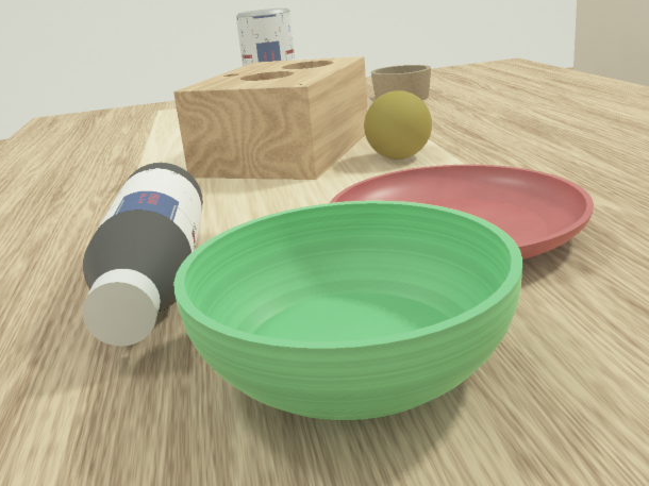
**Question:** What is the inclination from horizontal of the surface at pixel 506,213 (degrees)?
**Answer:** 0

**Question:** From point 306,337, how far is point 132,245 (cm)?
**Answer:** 9

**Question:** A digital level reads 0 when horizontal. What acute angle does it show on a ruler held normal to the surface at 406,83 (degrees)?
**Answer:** 6

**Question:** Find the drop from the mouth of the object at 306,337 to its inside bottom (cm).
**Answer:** 4

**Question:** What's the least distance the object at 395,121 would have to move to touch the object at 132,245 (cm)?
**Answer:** 17

